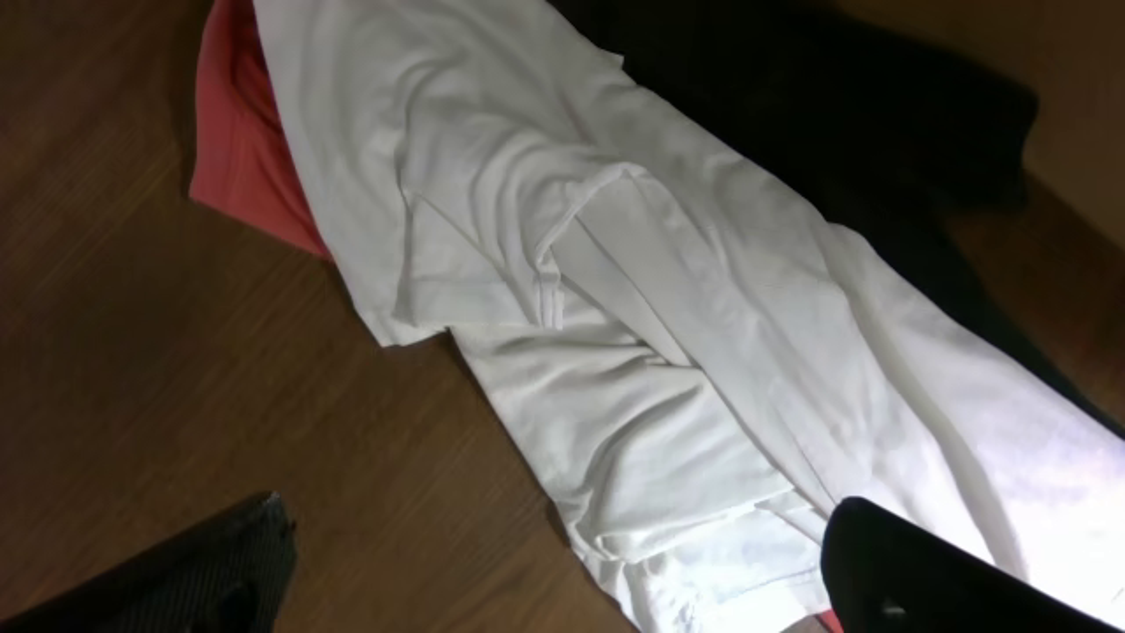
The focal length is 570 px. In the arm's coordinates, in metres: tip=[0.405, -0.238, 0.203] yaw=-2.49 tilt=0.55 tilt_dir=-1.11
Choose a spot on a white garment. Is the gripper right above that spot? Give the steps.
White garment: at (668, 352)
Where the gripper would land: (512, 426)
Offset right in the image ≈ 0.073 m
Offset up in the image ≈ 0.038 m
Image right, in the arm's axes = (cos(yaw), sin(yaw)) = (cos(-2.49), sin(-2.49)) = (-0.795, -0.606)
Image up, in the arm's axes = (-sin(yaw), cos(yaw)) = (0.606, -0.795)
Move = offset right · image right + offset up · image up = 0.073 · (-0.795, -0.606) + 0.038 · (0.606, -0.795) = (-0.035, -0.074) m
Target = tip + move = (0.405, -0.238) + (-0.035, -0.074) = (0.370, -0.312) m
Length of the move = √((-0.035)² + (-0.074)²) = 0.082 m
Lined up (within 0.02 m)? 0.082 ≥ 0.02, so no
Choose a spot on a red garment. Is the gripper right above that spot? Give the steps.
Red garment: at (255, 159)
Where the gripper would land: (512, 426)
Offset right in the image ≈ -0.133 m
Offset up in the image ≈ 0.133 m
Image right, in the arm's axes = (cos(yaw), sin(yaw)) = (cos(-2.49), sin(-2.49)) = (-0.795, -0.606)
Image up, in the arm's axes = (-sin(yaw), cos(yaw)) = (0.606, -0.795)
Move = offset right · image right + offset up · image up = -0.133 · (-0.795, -0.606) + 0.133 · (0.606, -0.795) = (0.186, -0.025) m
Target = tip + move = (0.405, -0.238) + (0.186, -0.025) = (0.591, -0.263) m
Length of the move = √(0.186² + (-0.025)²) = 0.188 m
Lined up (within 0.02 m)? 0.188 ≥ 0.02, so no
